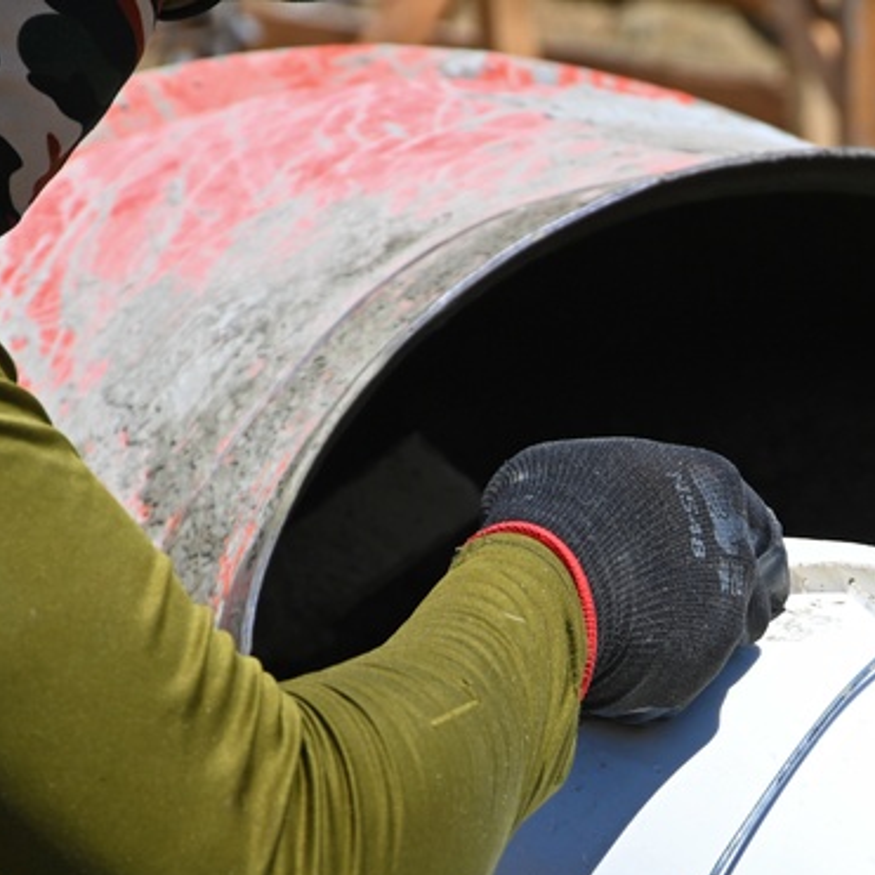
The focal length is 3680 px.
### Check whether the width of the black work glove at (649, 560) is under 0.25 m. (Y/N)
Y

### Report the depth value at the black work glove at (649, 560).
1.35 m

